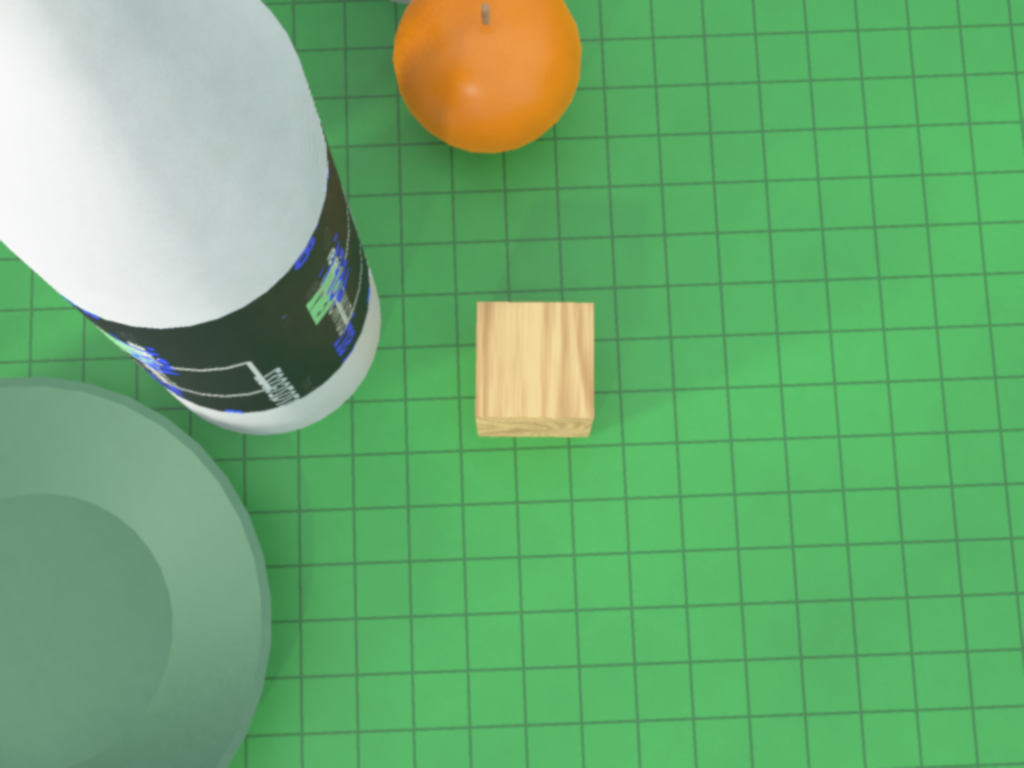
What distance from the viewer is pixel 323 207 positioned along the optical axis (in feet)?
1.221

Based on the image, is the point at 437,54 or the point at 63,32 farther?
the point at 437,54

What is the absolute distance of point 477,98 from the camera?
0.485 m

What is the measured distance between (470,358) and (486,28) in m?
0.107

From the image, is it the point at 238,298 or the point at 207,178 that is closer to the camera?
the point at 207,178

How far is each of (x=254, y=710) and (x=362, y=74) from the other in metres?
0.215

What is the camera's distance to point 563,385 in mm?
479

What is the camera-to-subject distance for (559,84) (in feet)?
1.617

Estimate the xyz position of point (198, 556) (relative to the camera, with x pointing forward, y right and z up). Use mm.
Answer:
(494, -98, -54)

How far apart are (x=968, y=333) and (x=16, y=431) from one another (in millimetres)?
309

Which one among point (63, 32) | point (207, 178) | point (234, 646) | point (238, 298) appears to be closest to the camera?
point (63, 32)

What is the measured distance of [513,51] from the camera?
481 millimetres

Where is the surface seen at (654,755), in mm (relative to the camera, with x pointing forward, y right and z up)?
(493, 45, -116)

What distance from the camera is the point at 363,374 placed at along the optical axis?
1.680 ft

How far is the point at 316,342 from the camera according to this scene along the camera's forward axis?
1.423 feet

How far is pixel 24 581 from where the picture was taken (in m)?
0.500

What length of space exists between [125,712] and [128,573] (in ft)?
0.142
